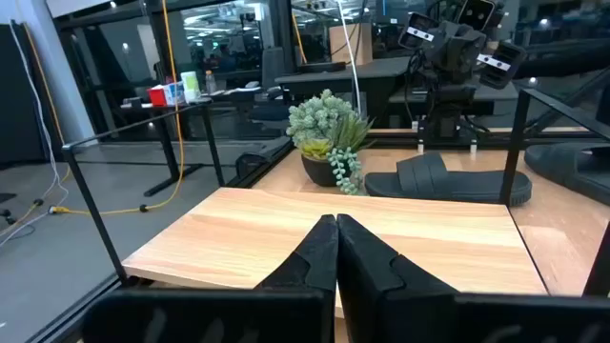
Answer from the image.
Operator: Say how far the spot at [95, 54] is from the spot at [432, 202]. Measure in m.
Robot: 5.283 m or so.
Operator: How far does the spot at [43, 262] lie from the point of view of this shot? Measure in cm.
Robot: Roughly 199.6 cm.
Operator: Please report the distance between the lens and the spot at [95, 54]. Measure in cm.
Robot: Estimated at 428.4 cm.
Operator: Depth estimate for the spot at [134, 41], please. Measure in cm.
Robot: Roughly 408.2 cm from the viewpoint.
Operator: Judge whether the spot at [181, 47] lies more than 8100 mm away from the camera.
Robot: no
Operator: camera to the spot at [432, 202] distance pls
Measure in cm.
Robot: It's 40.0 cm away.
